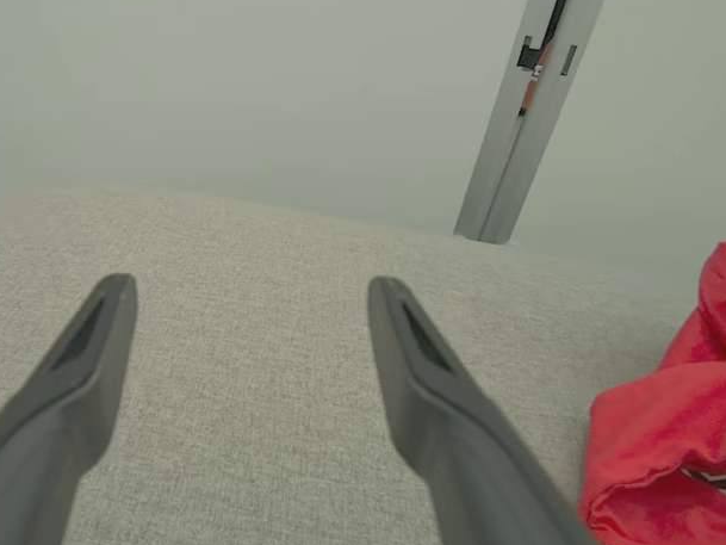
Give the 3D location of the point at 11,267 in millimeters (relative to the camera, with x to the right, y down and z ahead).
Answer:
(-223, -3, 336)

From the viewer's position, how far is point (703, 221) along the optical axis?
0.846 meters

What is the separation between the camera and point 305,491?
24.4cm

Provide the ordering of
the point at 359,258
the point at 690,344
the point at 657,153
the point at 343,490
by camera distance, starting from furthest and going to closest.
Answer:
the point at 657,153 > the point at 359,258 > the point at 690,344 > the point at 343,490

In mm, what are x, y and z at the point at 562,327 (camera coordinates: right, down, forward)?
(123, 34, 403)

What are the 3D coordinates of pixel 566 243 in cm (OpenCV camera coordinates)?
(26.6, -3.9, 85.2)

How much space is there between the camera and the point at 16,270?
0.334 metres

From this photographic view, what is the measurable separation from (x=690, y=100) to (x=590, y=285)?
420mm

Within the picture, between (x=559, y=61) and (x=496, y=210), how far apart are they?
196mm

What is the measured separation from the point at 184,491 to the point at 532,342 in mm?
231

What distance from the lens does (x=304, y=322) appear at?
13.44 inches

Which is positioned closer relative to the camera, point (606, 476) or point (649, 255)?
point (606, 476)

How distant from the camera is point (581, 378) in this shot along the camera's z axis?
355 mm

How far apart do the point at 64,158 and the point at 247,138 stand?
10.46 inches

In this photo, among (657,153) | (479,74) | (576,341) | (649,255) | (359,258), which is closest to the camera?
(576,341)

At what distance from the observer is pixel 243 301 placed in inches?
13.72

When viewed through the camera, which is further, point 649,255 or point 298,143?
point 649,255

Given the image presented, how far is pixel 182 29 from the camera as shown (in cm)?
68.9

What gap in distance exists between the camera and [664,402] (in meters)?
0.277

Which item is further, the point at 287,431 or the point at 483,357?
the point at 483,357

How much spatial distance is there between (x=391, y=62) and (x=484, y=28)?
0.360ft

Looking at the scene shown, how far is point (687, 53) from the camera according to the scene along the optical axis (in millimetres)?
742

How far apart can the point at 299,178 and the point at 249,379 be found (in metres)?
0.535
